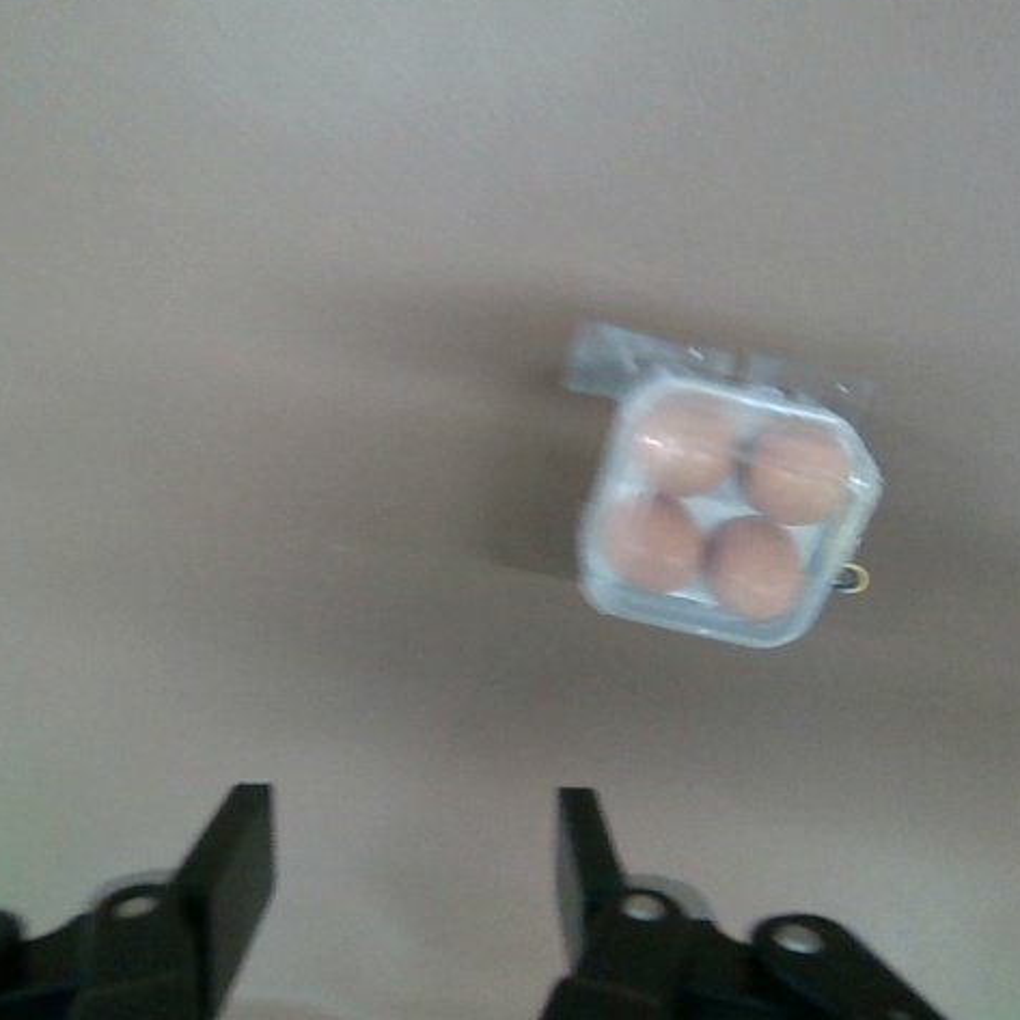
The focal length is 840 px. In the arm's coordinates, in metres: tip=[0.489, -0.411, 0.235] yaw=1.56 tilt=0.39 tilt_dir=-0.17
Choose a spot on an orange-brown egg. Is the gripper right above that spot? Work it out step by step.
Orange-brown egg: at (796, 471)
Where the gripper would land: (473, 406)
Offset right in the picture ≈ 0.130 m
Offset up in the picture ≈ -0.008 m
Picture right, in the arm's axes = (cos(yaw), sin(yaw)) = (cos(1.56), sin(1.56)) = (0.011, 1.000)
Picture up, in the arm's axes = (-sin(yaw), cos(yaw)) = (-1.000, 0.011)
Move = offset right × picture right + offset up × picture up = 0.130 × (0.011, 1.000) + (-0.008) × (-1.000, 0.011) = (0.009, 0.130) m
Goal = tip + move = (0.489, -0.411) + (0.009, 0.130) = (0.498, -0.281) m
Length of the move = √(0.009² + 0.130²) = 0.130 m
Lined up (within 0.02 m)? 0.130 ≥ 0.02, so no
